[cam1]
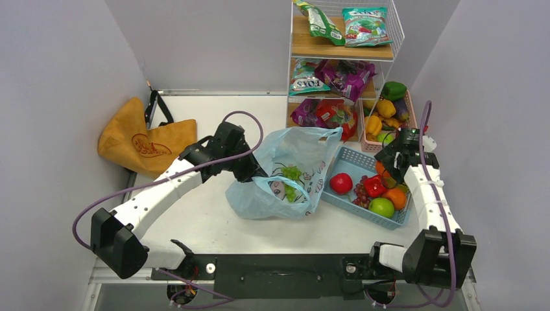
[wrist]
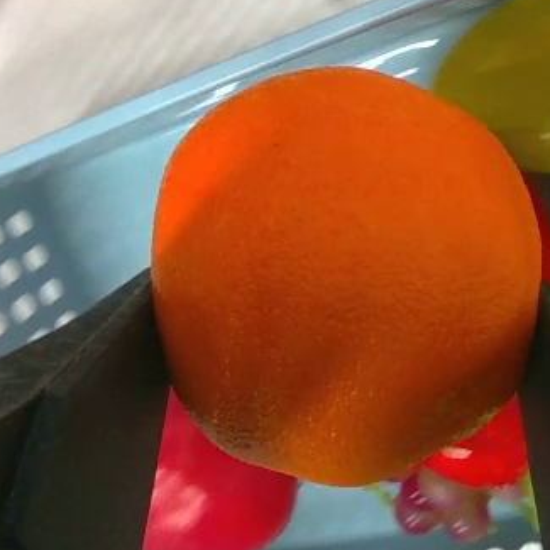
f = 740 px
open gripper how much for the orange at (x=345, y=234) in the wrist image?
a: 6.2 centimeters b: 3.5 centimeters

a

